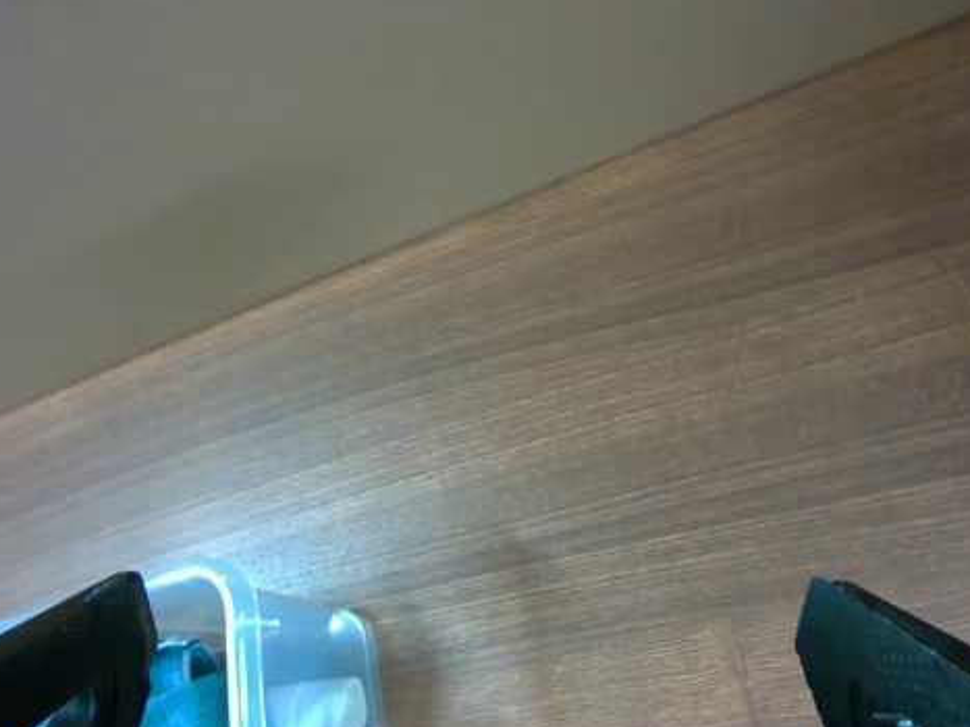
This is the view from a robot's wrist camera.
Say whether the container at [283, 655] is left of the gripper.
yes
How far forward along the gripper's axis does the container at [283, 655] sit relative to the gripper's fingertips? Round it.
The container at [283, 655]: 15 cm.
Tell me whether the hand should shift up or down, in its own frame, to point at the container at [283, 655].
It's down.
